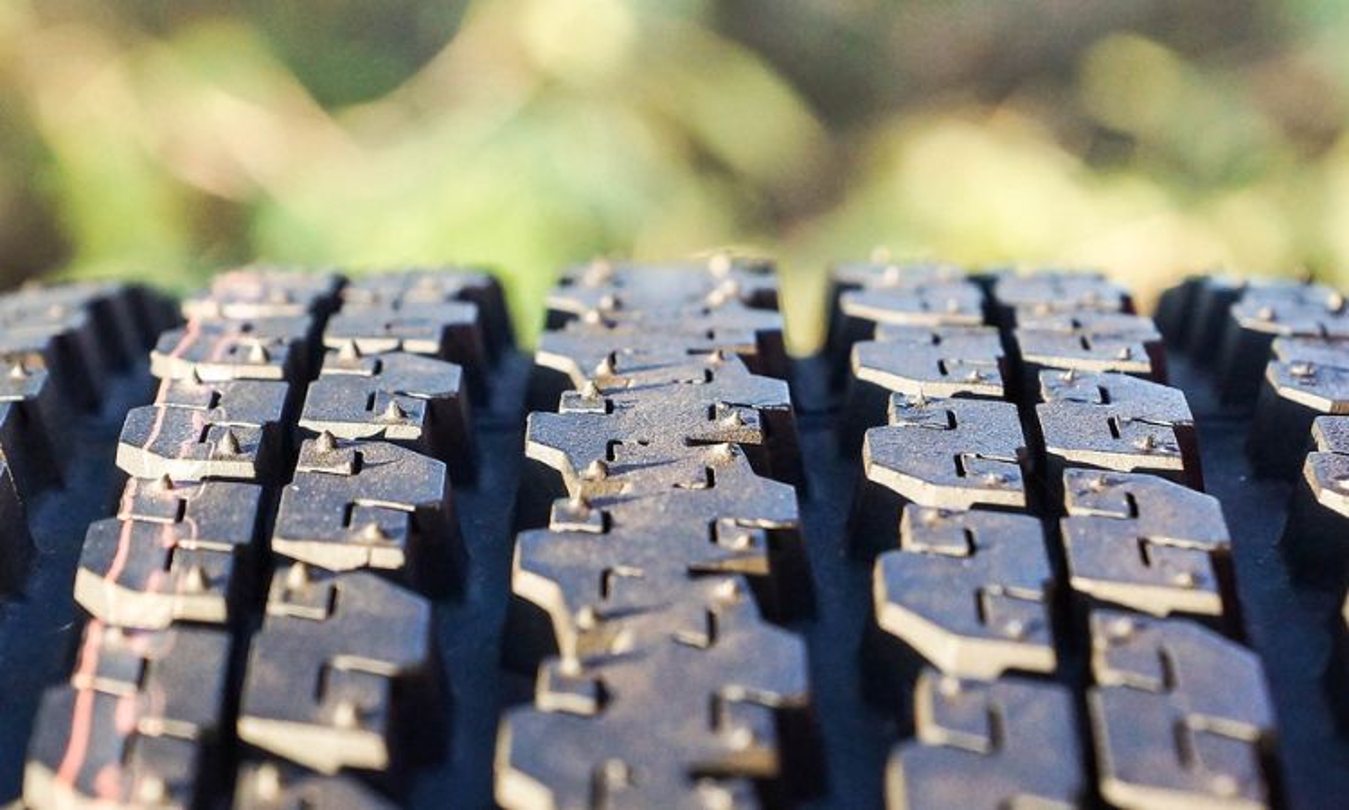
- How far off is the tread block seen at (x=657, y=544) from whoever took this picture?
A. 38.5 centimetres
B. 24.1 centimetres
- B. 24.1 centimetres
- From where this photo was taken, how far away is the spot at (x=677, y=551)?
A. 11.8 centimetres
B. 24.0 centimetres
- B. 24.0 centimetres
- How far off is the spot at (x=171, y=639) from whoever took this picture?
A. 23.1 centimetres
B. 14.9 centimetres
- A. 23.1 centimetres
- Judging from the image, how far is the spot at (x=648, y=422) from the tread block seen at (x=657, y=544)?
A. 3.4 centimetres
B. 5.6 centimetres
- A. 3.4 centimetres
